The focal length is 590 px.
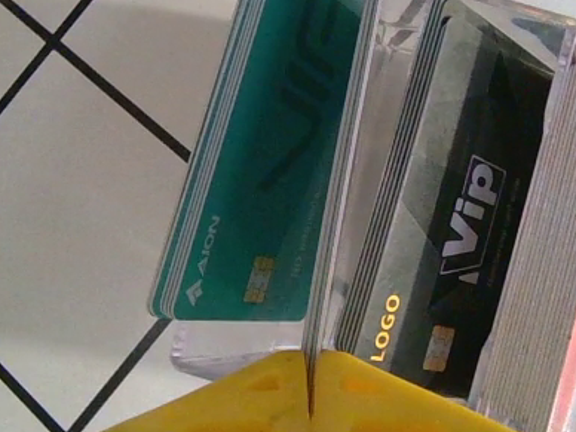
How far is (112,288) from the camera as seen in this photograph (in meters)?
0.204

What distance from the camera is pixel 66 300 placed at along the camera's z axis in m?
0.206

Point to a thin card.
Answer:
[346, 155]

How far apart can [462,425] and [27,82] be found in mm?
200

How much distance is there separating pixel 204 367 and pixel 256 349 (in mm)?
17

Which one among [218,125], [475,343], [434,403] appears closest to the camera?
[434,403]

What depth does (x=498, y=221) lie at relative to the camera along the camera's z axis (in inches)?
5.40

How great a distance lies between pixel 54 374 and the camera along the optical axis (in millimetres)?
205

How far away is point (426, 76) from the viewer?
0.422ft

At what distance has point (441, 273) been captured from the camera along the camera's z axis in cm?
13.5

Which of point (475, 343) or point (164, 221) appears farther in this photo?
point (164, 221)

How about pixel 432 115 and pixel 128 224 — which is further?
pixel 128 224

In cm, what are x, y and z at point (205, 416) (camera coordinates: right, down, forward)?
(-1.0, 2.4, 7.4)

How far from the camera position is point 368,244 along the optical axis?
0.131m

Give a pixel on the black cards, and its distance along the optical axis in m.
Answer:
[462, 213], 0.135 m

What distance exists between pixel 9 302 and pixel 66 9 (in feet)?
0.355

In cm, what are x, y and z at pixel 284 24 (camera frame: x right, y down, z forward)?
(-0.1, -4.0, 12.0)

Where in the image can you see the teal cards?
(269, 125)

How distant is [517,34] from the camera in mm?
132

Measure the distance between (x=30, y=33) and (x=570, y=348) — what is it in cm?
20.5
